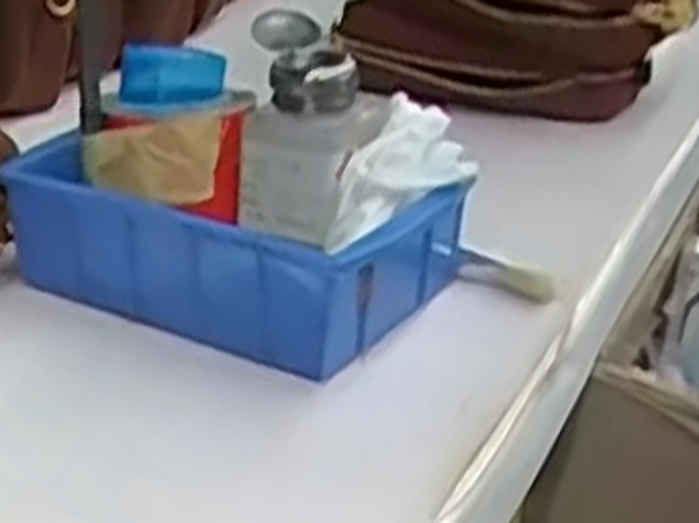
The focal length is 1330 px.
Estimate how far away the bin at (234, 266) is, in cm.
64.1
